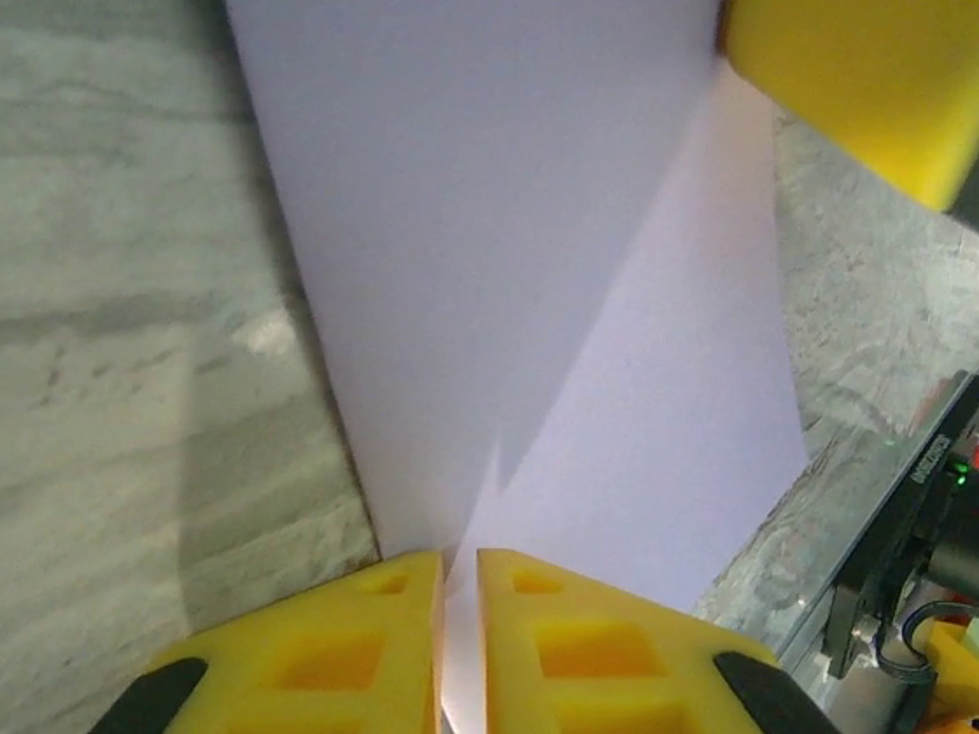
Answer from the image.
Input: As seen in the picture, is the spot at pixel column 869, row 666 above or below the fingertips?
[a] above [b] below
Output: [b]
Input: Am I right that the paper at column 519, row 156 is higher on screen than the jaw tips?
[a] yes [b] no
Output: [a]
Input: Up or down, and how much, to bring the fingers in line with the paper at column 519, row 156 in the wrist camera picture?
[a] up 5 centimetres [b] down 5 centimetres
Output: [a]
